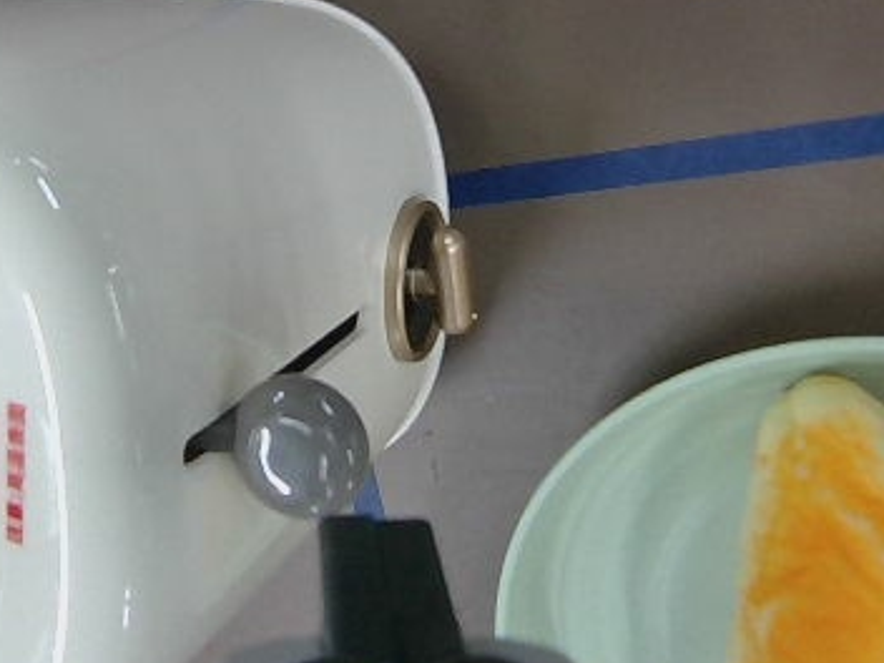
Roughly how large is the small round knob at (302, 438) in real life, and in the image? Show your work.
Actual span ~ 2.3 cm
Edge pixels: (302, 375), (302, 516)
Span in the image = 516 - 375 = 141 px
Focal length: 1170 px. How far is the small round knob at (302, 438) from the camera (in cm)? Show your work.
Distance = focal length * actual span / span in the image = 1170 * 2.3 / 141 = 19.1 cm
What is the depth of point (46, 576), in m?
0.189
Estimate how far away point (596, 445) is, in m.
0.298
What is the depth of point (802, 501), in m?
0.270
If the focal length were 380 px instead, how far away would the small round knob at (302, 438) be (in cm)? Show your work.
Distance = focal length * actual span / span in the image = 380 * 2.3 / 141 = 6.2 cm
